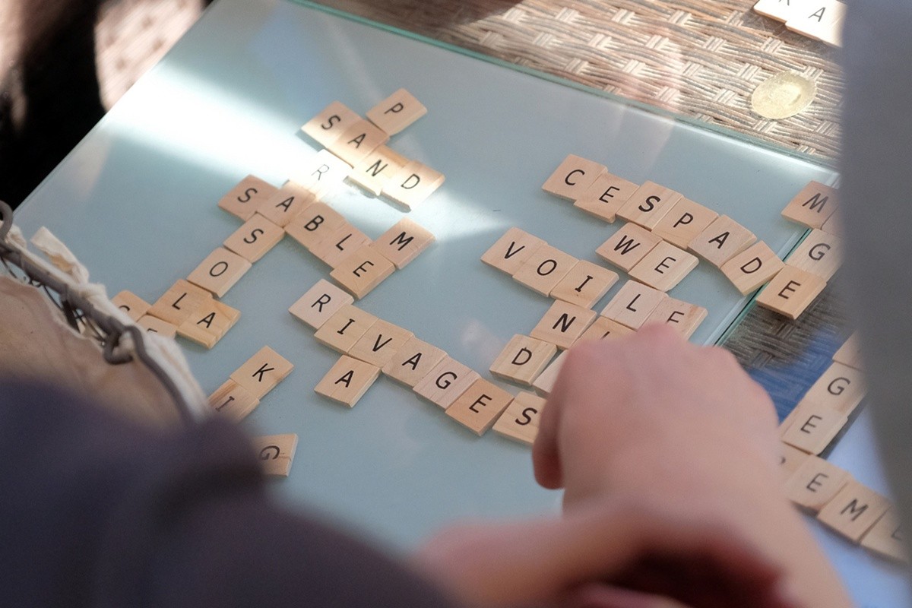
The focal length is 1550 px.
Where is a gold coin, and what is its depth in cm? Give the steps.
Position in the image: (783, 96)
Endpoints: (751, 106), (816, 86)
Apparent size = sqrt((816 - 751)^2 + (106 - 86)^2) = 68 px
Actual size: about 2.7 cm
Distance from the camera = focal length * actual size / apparent size = 1550 * 2.7 / 68 = 61.5 cm
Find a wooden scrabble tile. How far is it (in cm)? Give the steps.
Position in the image: (790, 292)
Endpoints: (758, 304), (824, 280)
Apparent size = sqrt((824 - 758)^2 + (304 - 280)^2) = 70 px
Actual size: about 2.5 cm
Distance from the camera = focal length * actual size / apparent size = 1550 * 2.5 / 70 = 55.4 cm
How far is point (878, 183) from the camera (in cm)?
35.5
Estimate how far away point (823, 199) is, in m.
0.574
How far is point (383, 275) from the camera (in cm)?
59.4
